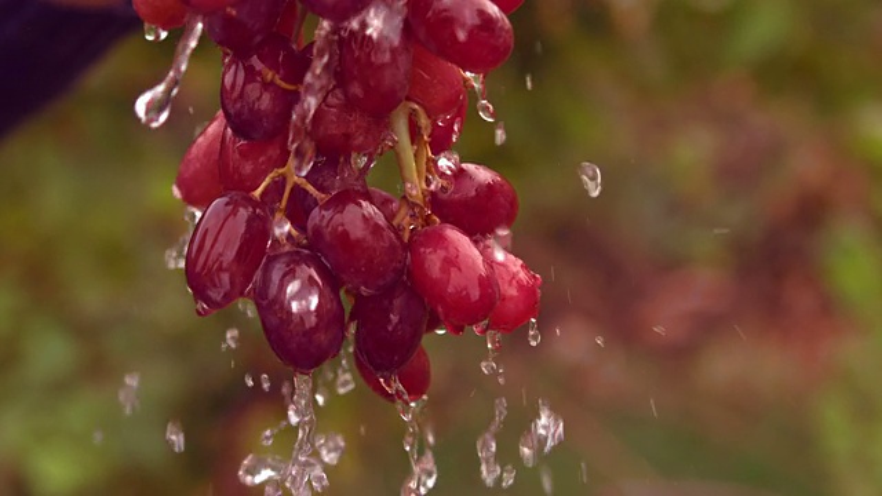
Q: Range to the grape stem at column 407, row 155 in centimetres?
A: About 37.9cm
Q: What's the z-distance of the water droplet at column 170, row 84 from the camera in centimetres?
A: About 40.6cm
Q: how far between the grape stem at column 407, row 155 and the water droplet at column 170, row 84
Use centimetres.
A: About 6.0cm
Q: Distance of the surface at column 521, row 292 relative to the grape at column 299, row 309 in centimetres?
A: About 5.0cm
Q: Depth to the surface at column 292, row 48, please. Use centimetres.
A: About 38.0cm
